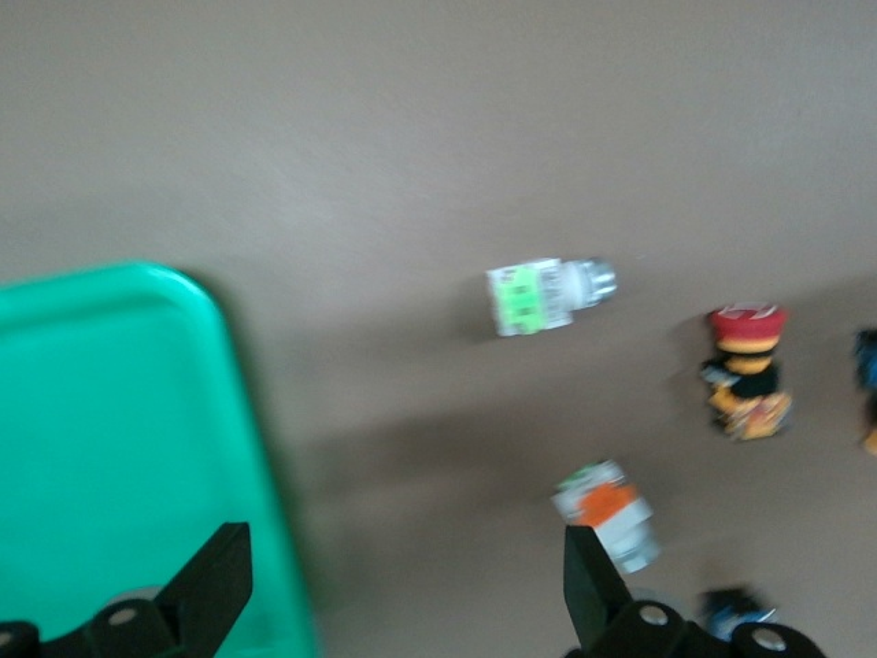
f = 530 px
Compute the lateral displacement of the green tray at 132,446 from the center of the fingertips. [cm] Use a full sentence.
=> Relative to the jaws, the side-to-side position of the green tray at 132,446 is 16.5cm left.
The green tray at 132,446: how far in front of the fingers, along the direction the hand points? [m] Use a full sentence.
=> Looking down the gripper's axis, the fingertips are behind the green tray at 132,446 by 0.133m.
